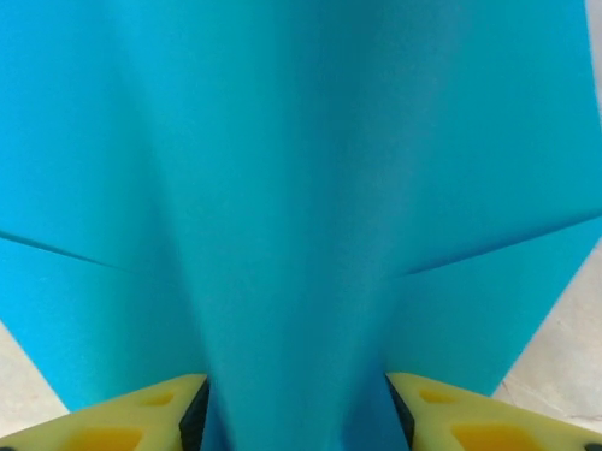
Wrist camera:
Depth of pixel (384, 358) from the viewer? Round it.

Roughly 3 inches.

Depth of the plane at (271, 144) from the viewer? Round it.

Roughly 3 inches.

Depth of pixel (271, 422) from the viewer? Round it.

Roughly 3 inches.

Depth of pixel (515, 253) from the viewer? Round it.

Roughly 3 inches.

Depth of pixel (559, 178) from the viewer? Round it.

Roughly 3 inches.

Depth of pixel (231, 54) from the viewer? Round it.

Roughly 3 inches.

